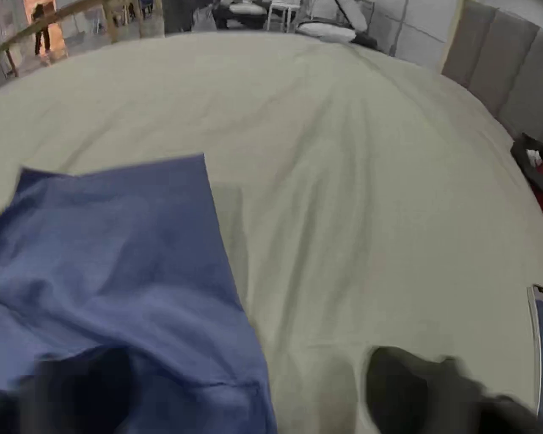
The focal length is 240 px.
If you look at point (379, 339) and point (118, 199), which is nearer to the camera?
point (379, 339)

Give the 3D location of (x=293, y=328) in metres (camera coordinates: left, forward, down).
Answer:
(-0.012, 0.111, 0.055)

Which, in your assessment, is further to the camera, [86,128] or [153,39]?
[153,39]

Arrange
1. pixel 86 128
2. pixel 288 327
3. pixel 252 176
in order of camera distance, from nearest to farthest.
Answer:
pixel 288 327, pixel 252 176, pixel 86 128

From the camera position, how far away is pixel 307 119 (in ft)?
0.782

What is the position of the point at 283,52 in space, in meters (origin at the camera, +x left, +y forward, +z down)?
(-0.032, 0.428, -0.341)

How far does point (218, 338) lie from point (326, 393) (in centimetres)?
6.0

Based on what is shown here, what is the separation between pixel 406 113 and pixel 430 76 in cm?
45.1

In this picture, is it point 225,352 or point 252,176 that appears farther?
point 252,176

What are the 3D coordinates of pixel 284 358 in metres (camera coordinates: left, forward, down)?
(-0.007, 0.101, 0.067)

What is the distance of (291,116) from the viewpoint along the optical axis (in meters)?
0.239

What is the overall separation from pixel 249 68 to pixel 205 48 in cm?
18.8

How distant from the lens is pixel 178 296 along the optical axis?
0.319ft

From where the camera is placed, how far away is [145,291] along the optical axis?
9.6 cm

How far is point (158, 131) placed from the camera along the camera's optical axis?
20.3cm

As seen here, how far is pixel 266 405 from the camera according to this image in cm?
8.0

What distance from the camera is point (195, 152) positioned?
0.611 feet

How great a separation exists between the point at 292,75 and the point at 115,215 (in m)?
0.319

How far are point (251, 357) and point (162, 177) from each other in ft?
0.431

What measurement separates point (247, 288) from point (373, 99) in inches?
12.73

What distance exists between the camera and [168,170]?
0.164 metres

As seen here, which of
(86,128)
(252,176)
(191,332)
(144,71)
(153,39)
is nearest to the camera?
(191,332)

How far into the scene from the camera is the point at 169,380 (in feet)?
0.248
